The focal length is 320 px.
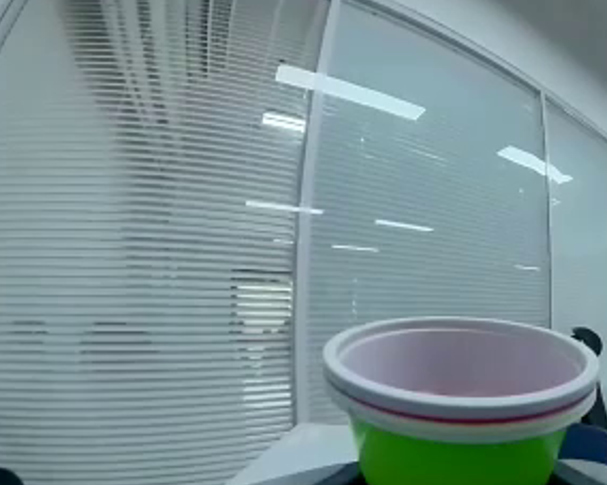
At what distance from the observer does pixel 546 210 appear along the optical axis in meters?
1.254

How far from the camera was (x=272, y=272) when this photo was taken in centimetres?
94.0

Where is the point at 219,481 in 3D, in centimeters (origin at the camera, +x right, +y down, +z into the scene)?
(-28.3, 62.0, 79.0)

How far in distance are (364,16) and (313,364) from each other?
1274 millimetres

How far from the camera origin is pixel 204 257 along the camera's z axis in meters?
0.917

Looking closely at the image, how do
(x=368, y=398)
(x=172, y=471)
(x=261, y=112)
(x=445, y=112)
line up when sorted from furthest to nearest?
(x=445, y=112), (x=261, y=112), (x=172, y=471), (x=368, y=398)

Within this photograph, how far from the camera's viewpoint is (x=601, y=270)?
131.1 cm

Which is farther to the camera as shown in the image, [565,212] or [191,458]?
[565,212]

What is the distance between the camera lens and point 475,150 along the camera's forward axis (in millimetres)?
1197

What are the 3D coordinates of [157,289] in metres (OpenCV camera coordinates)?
(-0.380, 0.108, 0.879)

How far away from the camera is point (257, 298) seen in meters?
0.920

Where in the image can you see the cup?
(458, 468)

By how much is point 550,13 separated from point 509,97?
3.382ft

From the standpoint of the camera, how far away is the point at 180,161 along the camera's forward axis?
3.138ft

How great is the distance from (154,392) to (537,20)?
2675 millimetres

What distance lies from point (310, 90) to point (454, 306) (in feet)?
2.871

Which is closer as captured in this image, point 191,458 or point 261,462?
point 261,462

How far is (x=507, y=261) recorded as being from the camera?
1.132 metres
